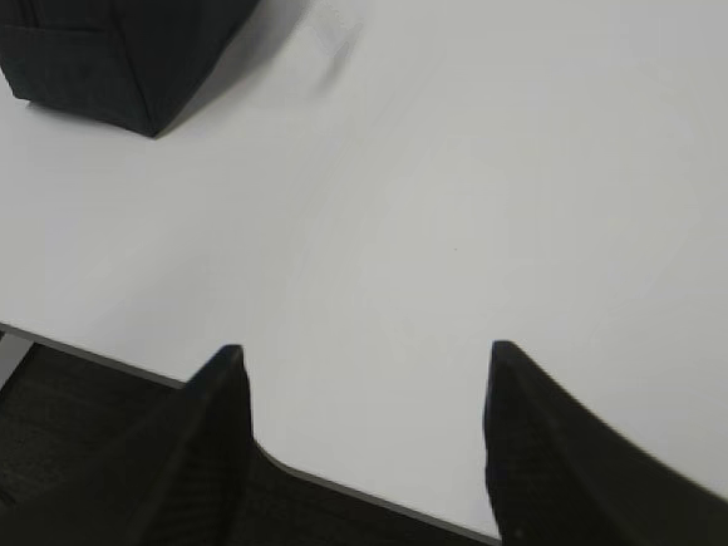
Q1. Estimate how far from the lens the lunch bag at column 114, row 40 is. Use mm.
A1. About 398 mm.

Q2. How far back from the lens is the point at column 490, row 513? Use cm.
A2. It's about 31.3 cm away.

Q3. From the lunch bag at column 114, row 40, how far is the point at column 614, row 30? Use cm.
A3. Estimated: 40.9 cm.

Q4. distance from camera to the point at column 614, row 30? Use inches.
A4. Somewhere near 21.1 in.

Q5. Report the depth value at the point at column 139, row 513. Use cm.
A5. I'd estimate 6.9 cm.

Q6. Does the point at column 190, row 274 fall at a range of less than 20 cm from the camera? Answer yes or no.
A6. No.

